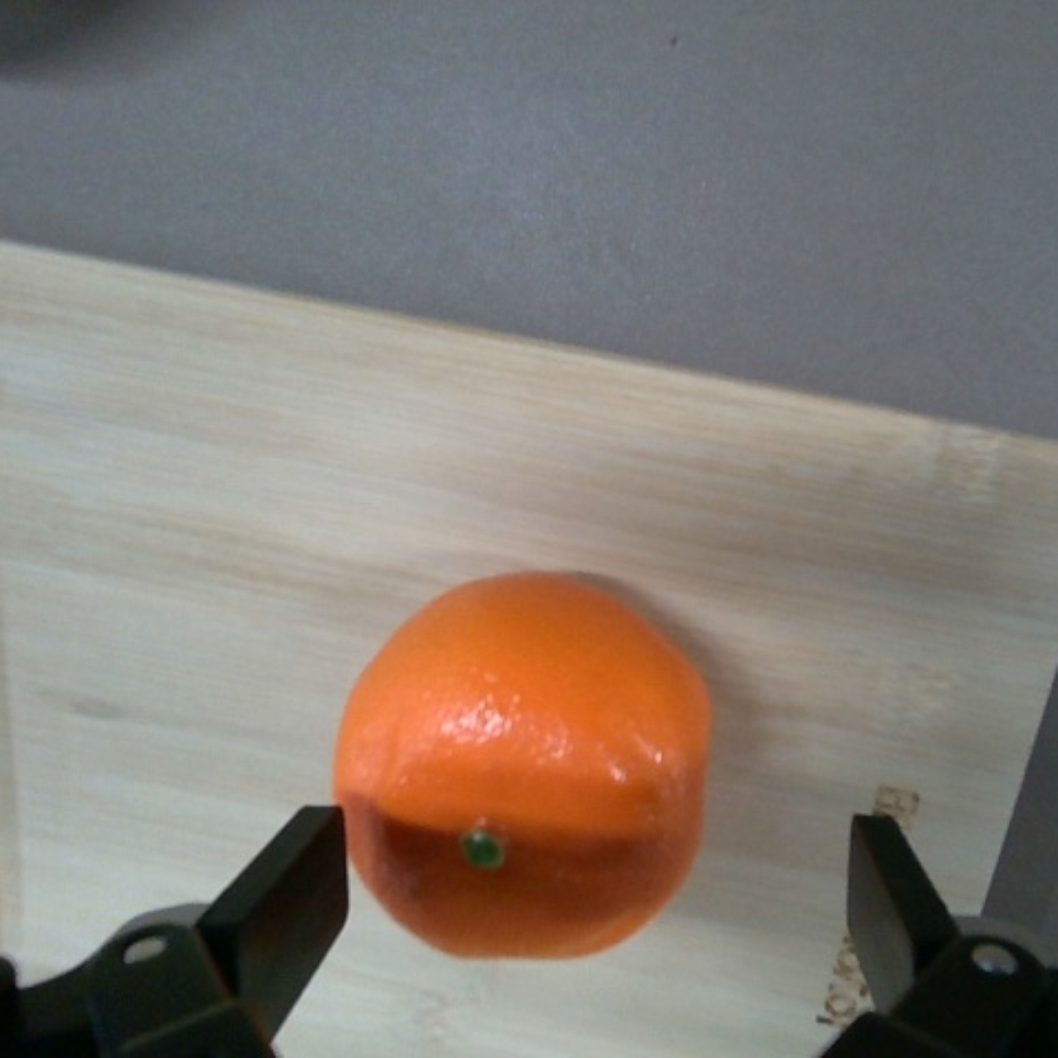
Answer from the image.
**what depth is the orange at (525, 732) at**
Its depth is about 14.9 centimeters.

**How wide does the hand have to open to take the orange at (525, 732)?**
7.1 centimeters

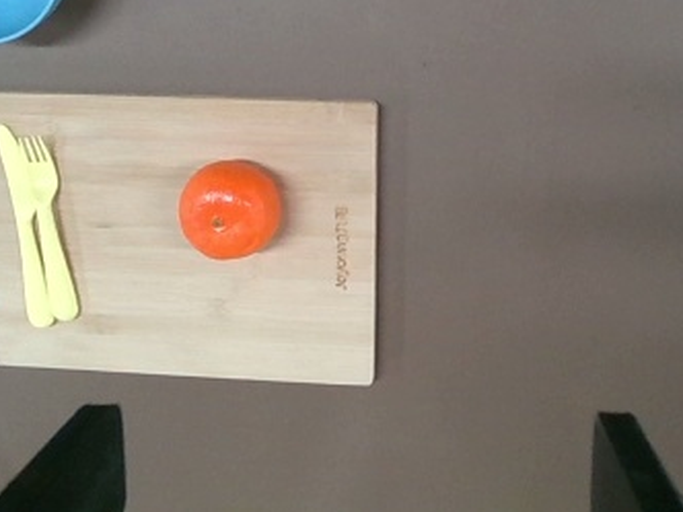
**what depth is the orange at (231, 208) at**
Its depth is about 58.7 centimeters.

